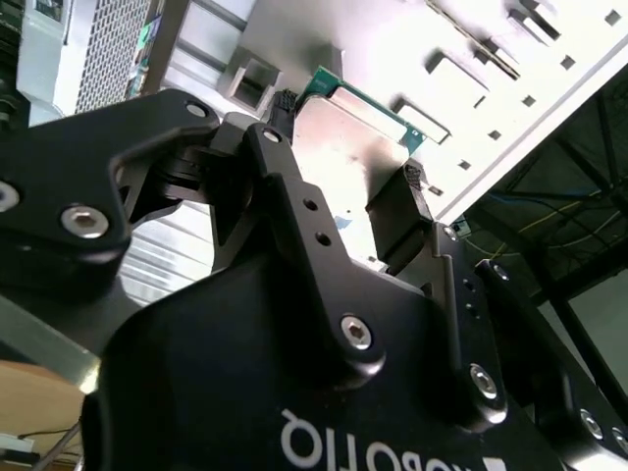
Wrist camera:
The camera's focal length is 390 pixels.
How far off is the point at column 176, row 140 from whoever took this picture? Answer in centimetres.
about 9.6 cm

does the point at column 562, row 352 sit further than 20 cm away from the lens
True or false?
false

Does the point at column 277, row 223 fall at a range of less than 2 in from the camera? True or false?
false

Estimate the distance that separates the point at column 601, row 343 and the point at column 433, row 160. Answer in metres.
about 1.201 m

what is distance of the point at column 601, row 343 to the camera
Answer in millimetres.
about 1202 mm

